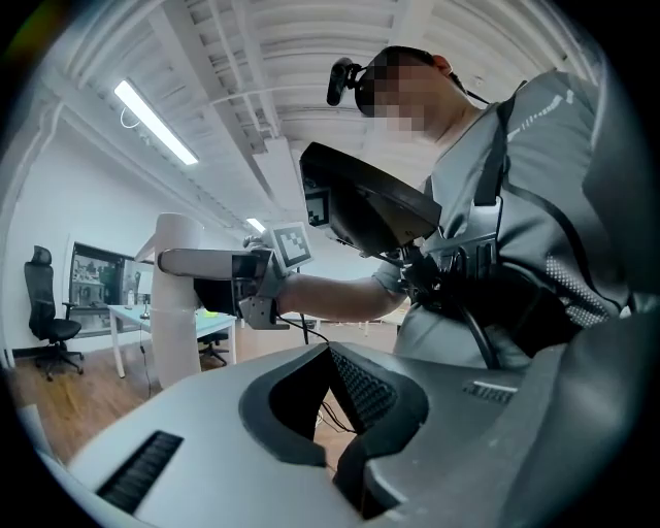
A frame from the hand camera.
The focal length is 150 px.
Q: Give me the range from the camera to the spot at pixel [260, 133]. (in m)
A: 1.44 m or so.
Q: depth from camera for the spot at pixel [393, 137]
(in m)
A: 1.54 m from the camera.
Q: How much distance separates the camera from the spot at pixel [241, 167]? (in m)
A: That's 1.94 m.
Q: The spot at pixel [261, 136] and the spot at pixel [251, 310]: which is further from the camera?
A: The spot at pixel [261, 136], it's more distant.
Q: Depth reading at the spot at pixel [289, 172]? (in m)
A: It's about 2.14 m away.
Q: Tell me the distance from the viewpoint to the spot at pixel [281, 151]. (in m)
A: It's roughly 1.72 m from the lens.
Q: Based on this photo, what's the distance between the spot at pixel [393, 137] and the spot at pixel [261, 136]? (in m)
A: About 1.60 m.
